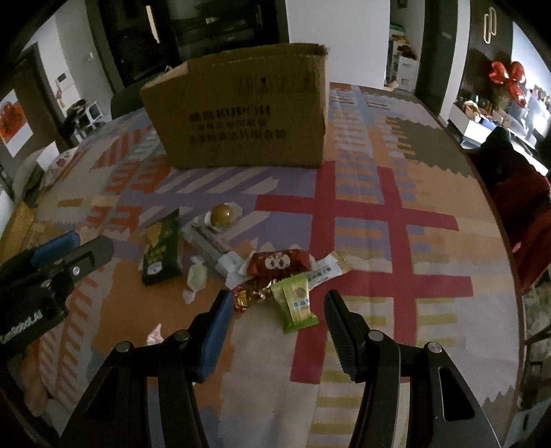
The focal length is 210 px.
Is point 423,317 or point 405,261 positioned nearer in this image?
point 423,317

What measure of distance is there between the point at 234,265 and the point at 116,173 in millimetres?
378

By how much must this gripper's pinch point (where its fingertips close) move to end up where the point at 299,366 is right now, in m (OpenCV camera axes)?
(0.015, 0.069, 0.022)

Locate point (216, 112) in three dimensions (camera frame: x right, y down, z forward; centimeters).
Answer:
(-7.3, -14.6, 20.9)

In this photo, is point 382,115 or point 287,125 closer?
point 287,125

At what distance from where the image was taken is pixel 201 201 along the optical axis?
259mm

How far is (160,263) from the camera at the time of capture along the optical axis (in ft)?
0.620

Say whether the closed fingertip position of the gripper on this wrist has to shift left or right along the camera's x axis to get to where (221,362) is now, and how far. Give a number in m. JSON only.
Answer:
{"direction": "left", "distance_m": 0.051}

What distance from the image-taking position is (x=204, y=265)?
0.206 metres

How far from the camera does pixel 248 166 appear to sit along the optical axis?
285 millimetres

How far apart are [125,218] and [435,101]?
3.205 meters

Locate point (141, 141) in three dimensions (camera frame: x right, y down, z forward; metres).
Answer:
(-0.336, -0.233, 0.400)

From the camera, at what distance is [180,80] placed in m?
0.169

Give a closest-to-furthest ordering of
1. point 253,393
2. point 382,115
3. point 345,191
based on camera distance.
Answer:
point 253,393
point 345,191
point 382,115

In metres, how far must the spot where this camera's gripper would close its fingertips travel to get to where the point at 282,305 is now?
0.042

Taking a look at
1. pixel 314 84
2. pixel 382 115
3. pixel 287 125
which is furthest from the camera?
pixel 382 115

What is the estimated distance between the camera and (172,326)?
177 mm

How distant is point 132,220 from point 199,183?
4.61 inches

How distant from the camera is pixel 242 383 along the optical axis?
0.146 metres

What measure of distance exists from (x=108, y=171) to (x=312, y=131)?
0.456 meters

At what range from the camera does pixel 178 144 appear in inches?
10.03

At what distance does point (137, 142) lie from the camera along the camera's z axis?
0.404 metres

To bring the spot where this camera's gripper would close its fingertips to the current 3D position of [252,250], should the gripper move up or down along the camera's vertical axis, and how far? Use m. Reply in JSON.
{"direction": "up", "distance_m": 0.023}

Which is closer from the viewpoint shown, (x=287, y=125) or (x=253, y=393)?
(x=253, y=393)

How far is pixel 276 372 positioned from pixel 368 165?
0.275 meters

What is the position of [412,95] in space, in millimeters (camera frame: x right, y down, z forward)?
(2044, -2170, 2213)

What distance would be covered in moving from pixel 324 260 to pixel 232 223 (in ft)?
0.360
